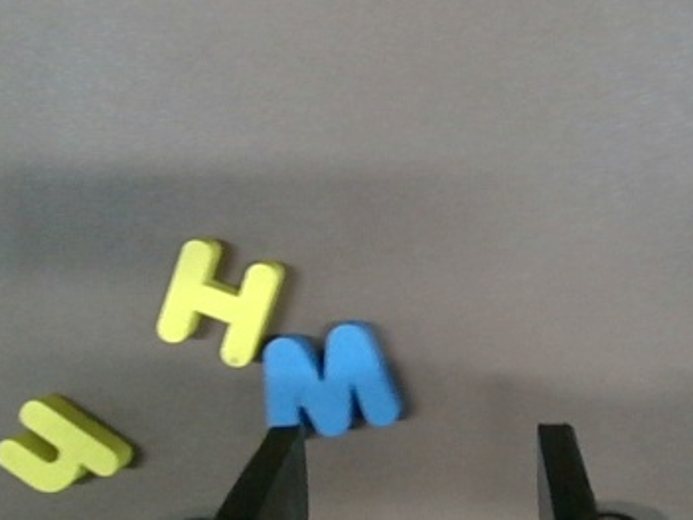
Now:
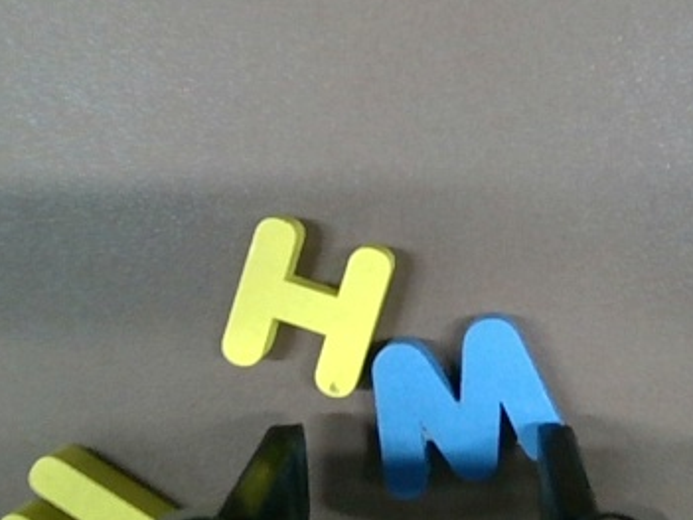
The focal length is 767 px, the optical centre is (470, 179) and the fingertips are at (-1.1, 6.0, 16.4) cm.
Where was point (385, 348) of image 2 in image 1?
[274, 340]
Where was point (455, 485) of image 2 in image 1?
[318, 438]
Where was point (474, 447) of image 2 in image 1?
[333, 413]
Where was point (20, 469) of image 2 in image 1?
[13, 408]
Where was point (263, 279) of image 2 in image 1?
[188, 282]
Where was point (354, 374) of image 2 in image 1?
[248, 351]
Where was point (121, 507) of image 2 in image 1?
[87, 439]
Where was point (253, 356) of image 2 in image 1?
[179, 336]
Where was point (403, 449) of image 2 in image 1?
[282, 411]
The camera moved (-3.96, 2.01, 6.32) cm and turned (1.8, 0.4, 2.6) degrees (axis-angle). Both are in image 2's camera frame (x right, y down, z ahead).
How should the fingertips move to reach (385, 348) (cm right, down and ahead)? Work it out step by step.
Same point in image 1: (274, 340)
Lens distortion: small
Corrected for the turn = (274, 340) rotated by (-1.8, -0.4, -2.6) degrees = (275, 375)
Parallax in x = 275 − 385 = -110 px
Pixels from centre = 275 − 470 = -195 px
Depth = (focal length × move right − pixels from centre × move ahead) / parallax = (767 × (-3.96) − (-195) × 6.32) / (-110) = (-3037.32 − (-1232.4)) / (-110) = -1804.92 / (-110) = 16.4 cm
Right of the camera = (x − centre x) × depth / focal length = (385 − 470) × 16.4 / 767 = -1.8 cm
Down from the camera = (y − centre y) × depth / focal length = (348 − 179) × 16.4 / 767 = 3.6 cm
Offset = (right, down, depth) − fingertips = (-1.8, 3.6, 16.4) − (-1.1, 6.0, 16.4) = (-0.7, -2.4, 0.0) cm
Between the fingers? no
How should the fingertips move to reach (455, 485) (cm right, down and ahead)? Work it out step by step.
Same point in image 1: (318, 438)
Lens distortion: small
Corrected for the turn = (318, 438) rotated by (-1.8, -0.4, -2.6) degrees = (323, 472)
Parallax in x = 323 − 455 = -132 px
Pixels from centre = 323 − 470 = -147 px
Depth = (focal length × move right − pixels from centre × move ahead) / parallax = (767 × (-3.96) − (-147) × 6.32) / (-132) = (-3037.32 − (-929.04)) / (-132) = -2108.28 / (-132) = 16.0 cm
Right of the camera = (x − centre x) × depth / focal length = (455 − 470) × 16.0 / 767 = -0.3 cm
Down from the camera = (y − centre y) × depth / focal length = (485 − 179) × 16.0 / 767 = 6.4 cm
Offset = (right, down, depth) − fingertips = (-0.3, 6.4, 16.0) − (-1.1, 6.0, 16.4) = (0.8, 0.4, -0.4) cm
Between the fingers? yes
